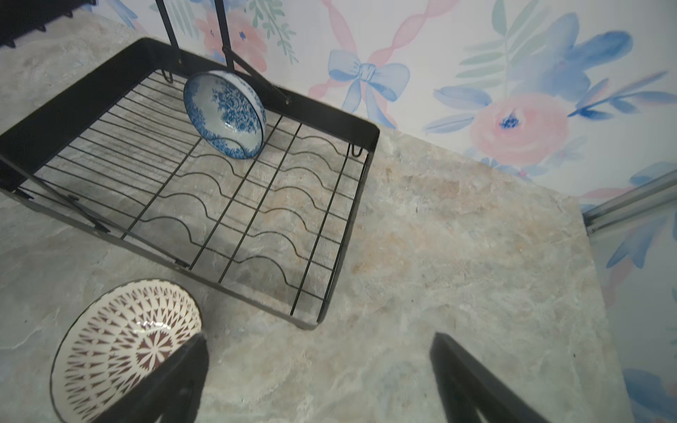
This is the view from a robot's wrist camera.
To the gripper's fingertips, which is closer: the white lattice bowl near [144, 318] or the rack near [109, 162]? Answer: The white lattice bowl.
Which sideways direction should the gripper take to stay clear of the blue-patterned white bowl near [224, 108]? Answer: Right.
Should the white lattice bowl near [144, 318] go down or up in the frame in order to reach the blue-patterned white bowl near [224, 108]? Answer: Up.
